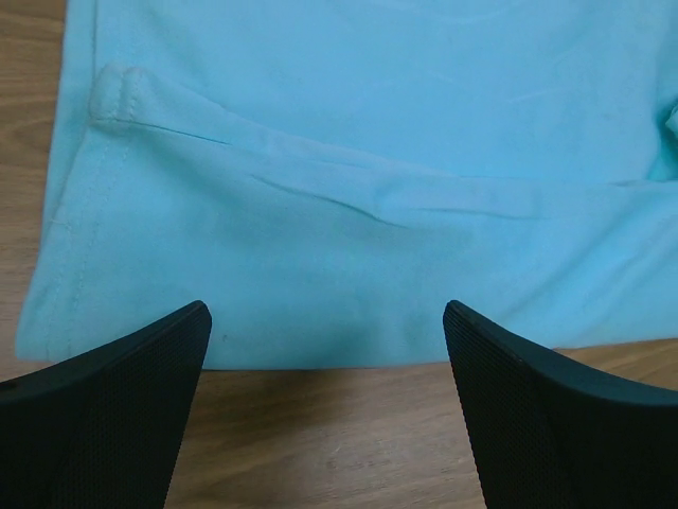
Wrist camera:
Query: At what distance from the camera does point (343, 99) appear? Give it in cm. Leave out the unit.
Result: 20.9
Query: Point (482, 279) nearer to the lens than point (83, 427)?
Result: No
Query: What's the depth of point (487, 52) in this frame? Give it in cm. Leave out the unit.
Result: 24.5
